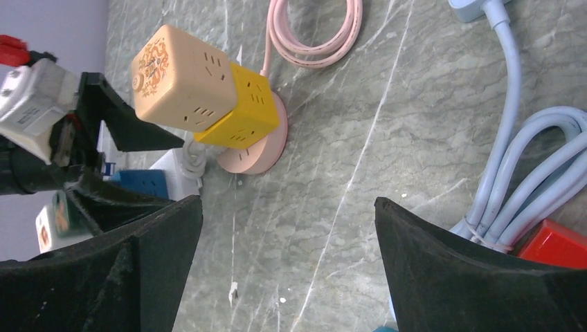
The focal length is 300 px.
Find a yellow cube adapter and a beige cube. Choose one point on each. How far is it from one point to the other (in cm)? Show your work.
Yellow cube adapter: at (251, 120), depth ≈ 26.7 cm
Beige cube: at (184, 89), depth ≈ 20.5 cm
Gap in the image plane ≈ 3.8 cm
Depth gap = 26.7 - 20.5 = 6.2 cm
Distance = √(gap in the image plane² + depth gap²) = √(3.8² + 6.2²) = 7.3 cm
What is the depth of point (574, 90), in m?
0.180
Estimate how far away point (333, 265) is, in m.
0.279
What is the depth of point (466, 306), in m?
0.065
